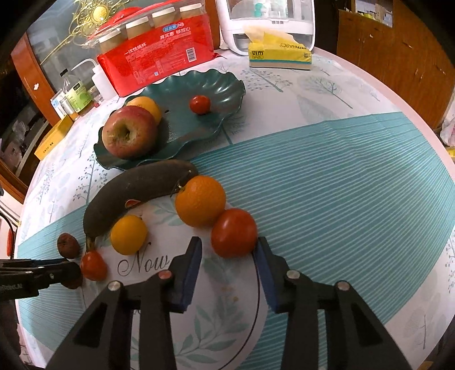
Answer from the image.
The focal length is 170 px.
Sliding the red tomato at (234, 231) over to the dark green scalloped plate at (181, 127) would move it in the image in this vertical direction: up.
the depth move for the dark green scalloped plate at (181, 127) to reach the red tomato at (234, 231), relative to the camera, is closer
